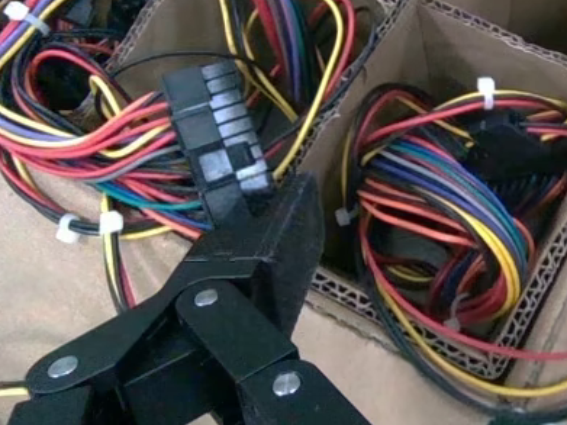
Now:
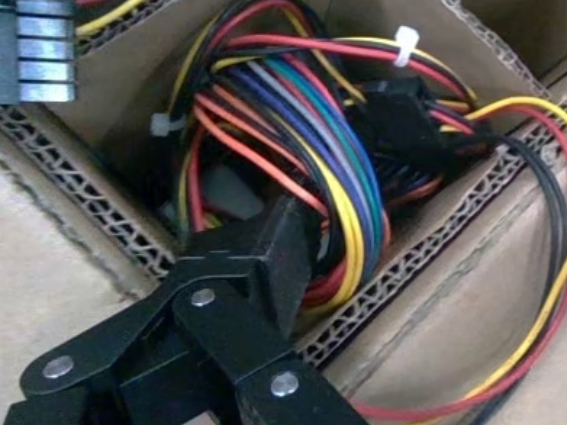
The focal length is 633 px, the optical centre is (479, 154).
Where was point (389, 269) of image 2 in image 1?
[541, 263]
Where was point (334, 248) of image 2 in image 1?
[491, 270]
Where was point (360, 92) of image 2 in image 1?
[469, 134]
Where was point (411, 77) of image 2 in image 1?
[501, 110]
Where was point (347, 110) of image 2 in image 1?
[467, 155]
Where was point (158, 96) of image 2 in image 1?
[334, 197]
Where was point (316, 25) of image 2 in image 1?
[422, 95]
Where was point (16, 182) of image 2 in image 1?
hidden
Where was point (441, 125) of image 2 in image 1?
[541, 136]
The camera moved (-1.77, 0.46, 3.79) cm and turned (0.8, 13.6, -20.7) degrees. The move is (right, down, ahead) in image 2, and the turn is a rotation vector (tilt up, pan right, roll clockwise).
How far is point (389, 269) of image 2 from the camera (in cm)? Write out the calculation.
Match in image 1: (541, 263)
Lens distortion: small
Corrected for the turn = (541, 263) rotated by (-0.8, -13.6, 20.7) degrees = (348, 261)
Parallax in x = 348 - 389 = -41 px
Pixels from centre = 348 - 479 = -131 px
Depth = (focal length * move right - pixels from centre * move ahead) / parallax = (633 * (-1.77) - (-131) * 3.79) / (-41) = (-1120.41 - (-496.49)) / (-41) = -623.92 / (-41) = 15.2 cm
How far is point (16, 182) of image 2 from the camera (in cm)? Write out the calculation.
Match in image 1: hidden, so can't triangulate
Depth: about 12.1 cm
